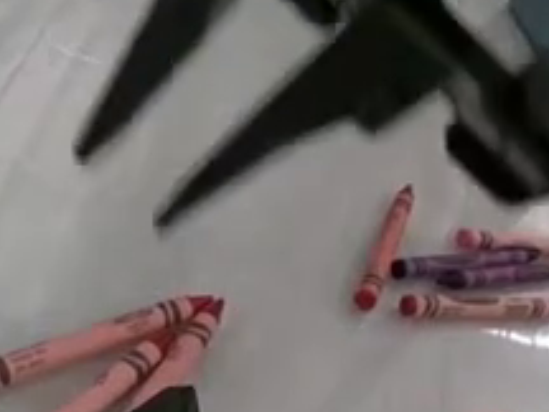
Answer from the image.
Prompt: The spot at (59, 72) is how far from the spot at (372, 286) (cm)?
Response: 16.0 centimeters

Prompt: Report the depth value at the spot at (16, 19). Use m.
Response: 0.376 meters

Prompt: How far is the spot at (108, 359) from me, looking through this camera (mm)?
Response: 260 millimeters

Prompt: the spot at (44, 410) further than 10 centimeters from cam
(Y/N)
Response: Y

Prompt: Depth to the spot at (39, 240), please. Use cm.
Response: 28.5 centimeters

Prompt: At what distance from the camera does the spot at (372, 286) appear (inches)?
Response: 13.1 inches

